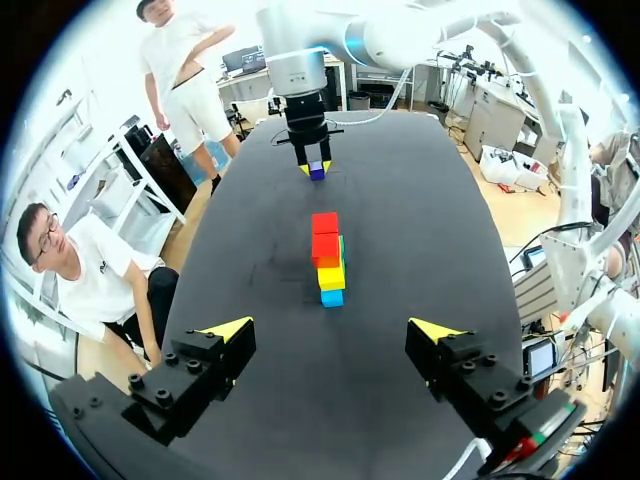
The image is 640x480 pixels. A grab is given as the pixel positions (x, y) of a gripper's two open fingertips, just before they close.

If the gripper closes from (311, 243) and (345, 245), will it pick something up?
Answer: Yes

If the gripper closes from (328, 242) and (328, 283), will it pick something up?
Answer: No

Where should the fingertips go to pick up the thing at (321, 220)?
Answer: [[308, 255], [348, 250]]

